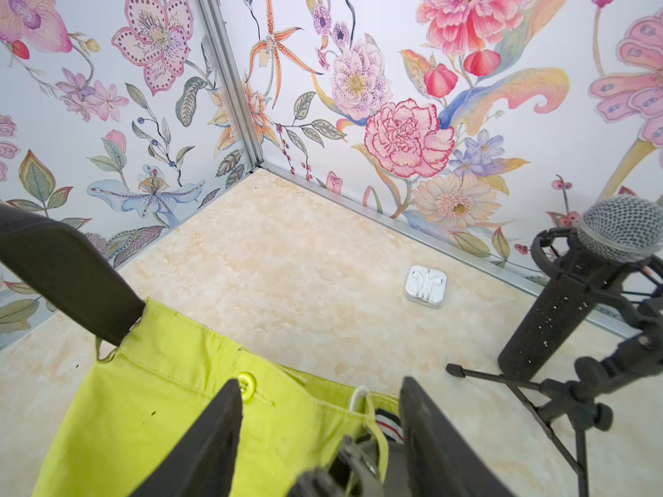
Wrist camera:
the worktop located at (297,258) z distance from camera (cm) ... 52.8
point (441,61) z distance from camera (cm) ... 35.6
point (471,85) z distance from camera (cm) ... 35.2
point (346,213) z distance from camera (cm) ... 58.6
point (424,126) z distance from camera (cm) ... 42.1
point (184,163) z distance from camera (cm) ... 65.3
